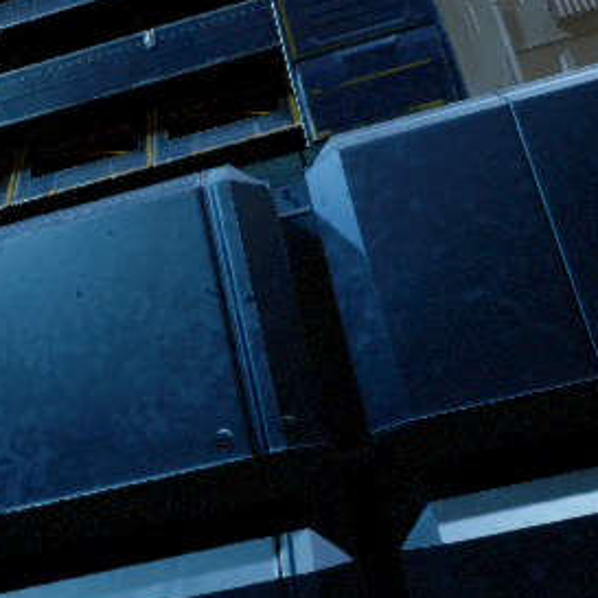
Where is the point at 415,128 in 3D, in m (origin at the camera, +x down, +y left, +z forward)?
(-0.40, -0.27, 1.74)

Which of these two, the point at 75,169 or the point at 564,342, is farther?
the point at 75,169

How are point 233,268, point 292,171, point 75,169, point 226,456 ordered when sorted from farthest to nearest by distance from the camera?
1. point 75,169
2. point 292,171
3. point 233,268
4. point 226,456

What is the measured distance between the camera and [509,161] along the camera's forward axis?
169cm

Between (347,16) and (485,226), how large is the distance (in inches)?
42.1

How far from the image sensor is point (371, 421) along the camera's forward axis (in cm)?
162

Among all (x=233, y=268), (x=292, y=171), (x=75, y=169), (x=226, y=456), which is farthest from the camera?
(x=75, y=169)

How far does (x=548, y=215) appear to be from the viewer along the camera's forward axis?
1644 mm

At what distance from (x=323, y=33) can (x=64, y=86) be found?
89 cm

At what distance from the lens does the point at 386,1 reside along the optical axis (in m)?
2.36

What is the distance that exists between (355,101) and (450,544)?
1397 millimetres

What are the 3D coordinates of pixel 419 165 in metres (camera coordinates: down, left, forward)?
(-0.31, -0.28, 1.71)

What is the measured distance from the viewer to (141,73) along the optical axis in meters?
2.40

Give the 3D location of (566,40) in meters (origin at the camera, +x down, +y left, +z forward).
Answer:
(-6.12, -6.34, 17.74)

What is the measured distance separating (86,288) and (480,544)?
1079 mm

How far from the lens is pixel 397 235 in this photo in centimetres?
167

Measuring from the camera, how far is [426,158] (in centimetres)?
172

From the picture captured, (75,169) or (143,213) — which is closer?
(143,213)

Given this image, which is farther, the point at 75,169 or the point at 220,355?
the point at 75,169

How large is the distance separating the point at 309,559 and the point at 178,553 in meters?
0.39

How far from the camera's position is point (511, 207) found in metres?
1.66

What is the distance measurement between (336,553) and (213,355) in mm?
525

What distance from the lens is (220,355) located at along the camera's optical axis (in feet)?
5.32
